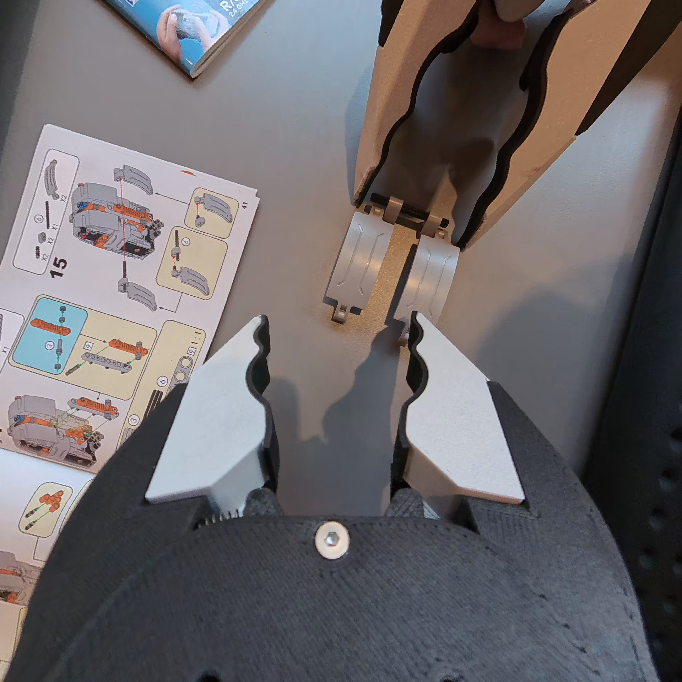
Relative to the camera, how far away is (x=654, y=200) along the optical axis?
18.1cm

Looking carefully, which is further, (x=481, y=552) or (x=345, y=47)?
(x=345, y=47)

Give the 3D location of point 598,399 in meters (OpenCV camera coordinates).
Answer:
(0.163, 0.037, 0.181)

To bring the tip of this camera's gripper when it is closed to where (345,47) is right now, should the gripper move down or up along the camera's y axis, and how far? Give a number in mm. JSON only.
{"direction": "up", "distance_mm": 162}

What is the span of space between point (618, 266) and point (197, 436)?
0.813 feet

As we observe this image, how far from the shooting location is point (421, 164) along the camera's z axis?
0.574ft

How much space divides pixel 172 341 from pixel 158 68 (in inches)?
6.29

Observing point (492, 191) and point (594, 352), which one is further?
point (594, 352)

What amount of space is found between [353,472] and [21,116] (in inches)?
11.13

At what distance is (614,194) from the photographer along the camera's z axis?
0.18m

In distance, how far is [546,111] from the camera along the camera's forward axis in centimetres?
12.3

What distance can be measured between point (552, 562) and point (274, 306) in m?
0.16

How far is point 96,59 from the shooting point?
6.51 inches

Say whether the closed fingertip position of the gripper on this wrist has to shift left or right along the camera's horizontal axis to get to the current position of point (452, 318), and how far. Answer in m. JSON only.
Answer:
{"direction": "right", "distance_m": 0.070}

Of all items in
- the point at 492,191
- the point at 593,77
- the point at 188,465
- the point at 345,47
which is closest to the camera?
the point at 188,465

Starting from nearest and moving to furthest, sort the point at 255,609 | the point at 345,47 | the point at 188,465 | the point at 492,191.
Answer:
the point at 255,609, the point at 188,465, the point at 492,191, the point at 345,47

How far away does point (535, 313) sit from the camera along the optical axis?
179mm

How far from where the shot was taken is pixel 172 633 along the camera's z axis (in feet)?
0.13

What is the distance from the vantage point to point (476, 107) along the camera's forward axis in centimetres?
17.6

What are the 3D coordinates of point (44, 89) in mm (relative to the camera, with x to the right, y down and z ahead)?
(-170, -144, 164)

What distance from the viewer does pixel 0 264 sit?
16.3cm

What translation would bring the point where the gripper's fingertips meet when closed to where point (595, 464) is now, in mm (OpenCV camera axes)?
(151, 87, 16)

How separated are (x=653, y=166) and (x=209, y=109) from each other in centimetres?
27.6

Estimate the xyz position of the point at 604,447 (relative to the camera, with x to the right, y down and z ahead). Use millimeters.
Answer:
(154, 62, 167)

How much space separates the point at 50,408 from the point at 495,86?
32.2 centimetres

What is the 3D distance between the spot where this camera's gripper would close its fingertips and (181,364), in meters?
0.10

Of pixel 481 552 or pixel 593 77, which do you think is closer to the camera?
pixel 481 552
